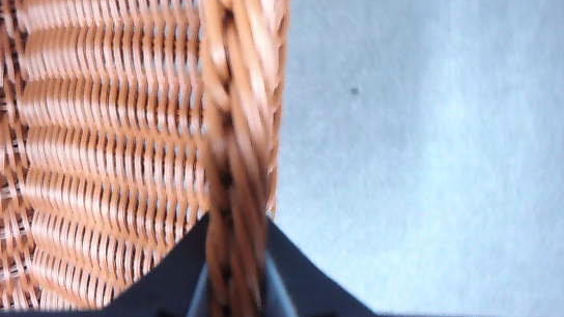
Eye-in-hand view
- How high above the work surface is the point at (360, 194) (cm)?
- Approx. 0.0 centimetres
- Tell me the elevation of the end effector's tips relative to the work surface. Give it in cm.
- Approx. 20.8 centimetres
